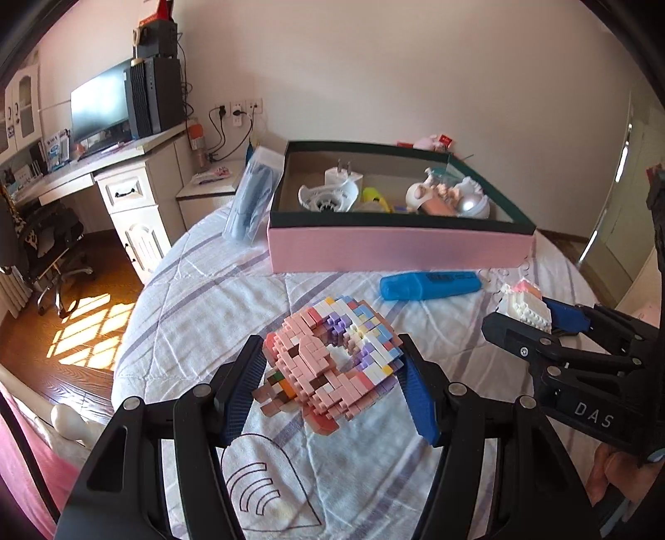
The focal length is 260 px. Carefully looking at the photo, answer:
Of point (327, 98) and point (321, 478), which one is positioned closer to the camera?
point (321, 478)

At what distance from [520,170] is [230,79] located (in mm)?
1938

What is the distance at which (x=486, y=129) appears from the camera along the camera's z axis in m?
1.171

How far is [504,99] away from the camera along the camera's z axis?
1.016 metres

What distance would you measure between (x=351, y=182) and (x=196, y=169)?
48.02 inches

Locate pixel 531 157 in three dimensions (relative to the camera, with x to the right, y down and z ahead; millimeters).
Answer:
(1481, -842, 1270)

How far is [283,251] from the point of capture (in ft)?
0.679

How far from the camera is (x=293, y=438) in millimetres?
119

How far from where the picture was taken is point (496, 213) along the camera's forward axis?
0.275 m

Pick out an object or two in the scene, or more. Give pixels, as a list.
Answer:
- monitor (100, 104)
- office chair (54, 245)
- clear bag (254, 200)

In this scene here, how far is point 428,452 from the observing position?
0.111 meters

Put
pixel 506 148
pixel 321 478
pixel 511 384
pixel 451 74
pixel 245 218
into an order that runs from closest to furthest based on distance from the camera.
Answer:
pixel 321 478 → pixel 511 384 → pixel 245 218 → pixel 451 74 → pixel 506 148

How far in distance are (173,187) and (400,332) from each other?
3.721 feet

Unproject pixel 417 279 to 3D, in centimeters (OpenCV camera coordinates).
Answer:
(7.3, 0.5, 19.9)

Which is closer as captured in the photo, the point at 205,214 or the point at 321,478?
the point at 321,478

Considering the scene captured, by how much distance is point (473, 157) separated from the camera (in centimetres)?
130.1

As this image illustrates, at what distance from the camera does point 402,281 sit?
7.83 inches

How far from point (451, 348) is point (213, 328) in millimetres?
174
